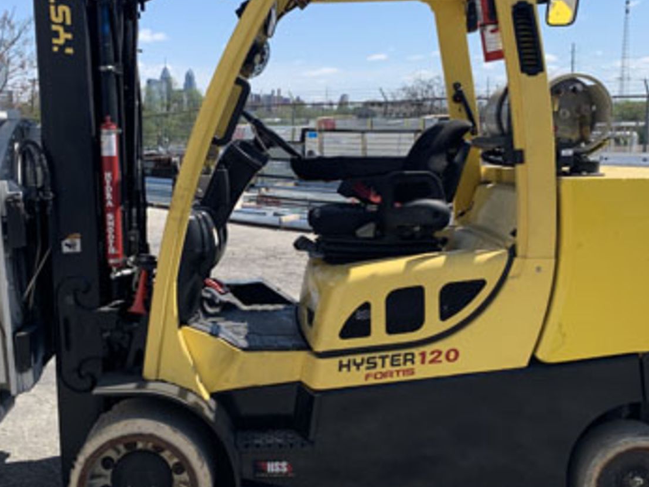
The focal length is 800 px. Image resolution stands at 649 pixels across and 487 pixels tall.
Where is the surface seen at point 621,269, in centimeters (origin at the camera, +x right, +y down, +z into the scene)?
(128, 11, 363)

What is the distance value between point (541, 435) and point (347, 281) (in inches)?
44.3

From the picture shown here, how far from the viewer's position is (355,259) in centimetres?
381

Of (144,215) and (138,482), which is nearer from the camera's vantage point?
(138,482)

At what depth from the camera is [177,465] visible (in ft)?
11.5

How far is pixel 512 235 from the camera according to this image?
12.3 feet

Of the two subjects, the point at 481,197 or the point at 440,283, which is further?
the point at 481,197

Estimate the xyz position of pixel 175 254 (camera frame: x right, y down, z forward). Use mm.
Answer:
(-660, 49, 3500)

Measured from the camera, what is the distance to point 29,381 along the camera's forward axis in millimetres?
3666

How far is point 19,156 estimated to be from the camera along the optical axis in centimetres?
371

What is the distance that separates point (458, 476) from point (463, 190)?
1703 mm

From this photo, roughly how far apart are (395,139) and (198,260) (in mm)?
10490

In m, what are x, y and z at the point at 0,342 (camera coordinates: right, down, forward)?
(-1.48, 0.46, 3.54)

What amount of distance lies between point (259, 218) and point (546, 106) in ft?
43.2

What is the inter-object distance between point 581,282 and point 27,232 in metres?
2.54

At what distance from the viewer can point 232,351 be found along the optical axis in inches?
145

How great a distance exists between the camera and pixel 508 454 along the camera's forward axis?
147 inches

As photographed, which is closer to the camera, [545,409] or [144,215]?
[545,409]

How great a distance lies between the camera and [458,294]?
11.9ft

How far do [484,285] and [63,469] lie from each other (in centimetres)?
214

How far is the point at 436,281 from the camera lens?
11.8ft
